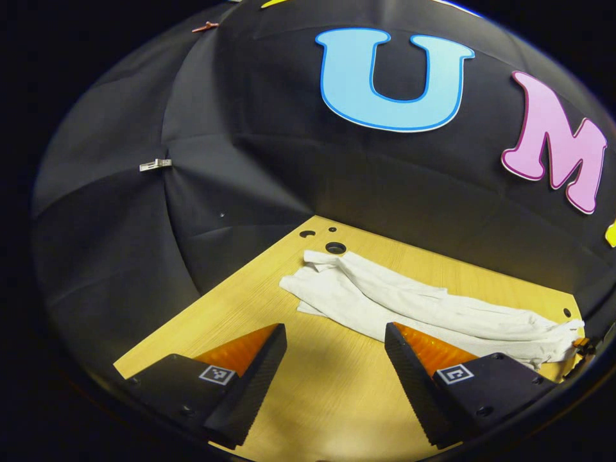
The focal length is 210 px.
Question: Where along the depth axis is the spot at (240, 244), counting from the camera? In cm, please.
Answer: 71.2 cm.

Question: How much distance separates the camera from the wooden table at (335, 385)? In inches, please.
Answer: It's roughly 8.2 in from the lens.

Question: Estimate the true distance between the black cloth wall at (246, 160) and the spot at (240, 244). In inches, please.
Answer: Around 13.0 in.

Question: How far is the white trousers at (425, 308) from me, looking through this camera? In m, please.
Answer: The white trousers at (425, 308) sits about 0.307 m away.

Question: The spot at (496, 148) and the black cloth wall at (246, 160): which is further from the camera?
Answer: The black cloth wall at (246, 160) is farther.

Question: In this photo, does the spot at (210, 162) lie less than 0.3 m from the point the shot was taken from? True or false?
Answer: False

